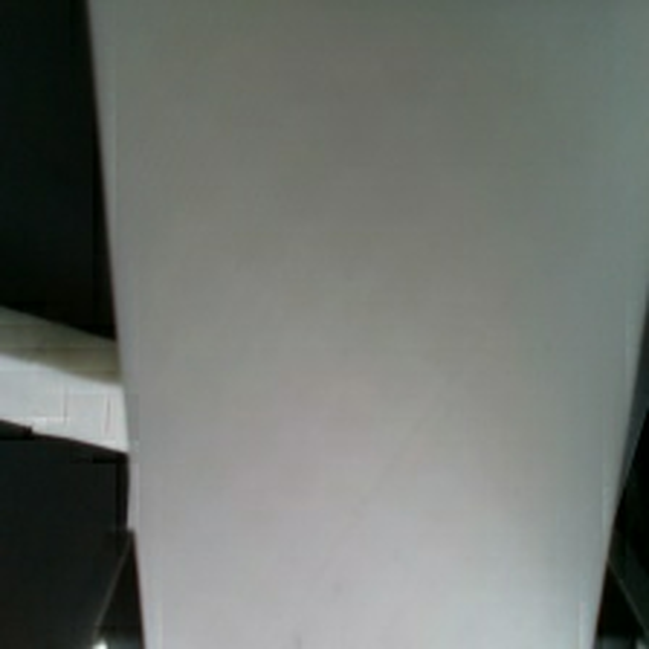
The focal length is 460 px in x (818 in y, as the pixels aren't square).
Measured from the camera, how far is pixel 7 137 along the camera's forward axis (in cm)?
21.0
